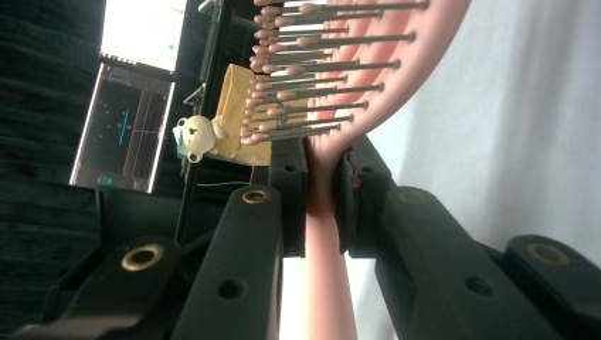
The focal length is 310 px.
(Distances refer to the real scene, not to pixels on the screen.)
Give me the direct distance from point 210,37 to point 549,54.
147.0 centimetres.
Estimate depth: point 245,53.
172.5 centimetres.
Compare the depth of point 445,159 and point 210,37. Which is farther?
Point 210,37.
